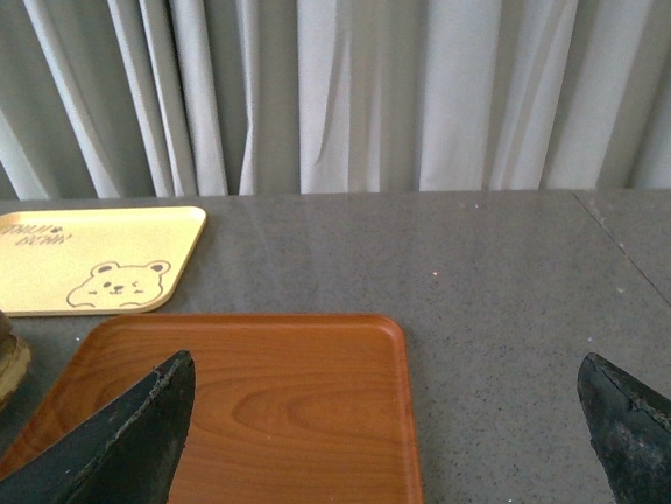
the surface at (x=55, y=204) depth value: 72.0cm
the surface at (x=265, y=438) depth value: 35.6cm
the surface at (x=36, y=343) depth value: 46.2cm
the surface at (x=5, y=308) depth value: 50.7cm
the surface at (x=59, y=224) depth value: 65.9cm
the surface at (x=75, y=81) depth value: 63.5cm
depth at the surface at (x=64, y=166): 73.5cm
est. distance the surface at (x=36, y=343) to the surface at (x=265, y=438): 26.8cm
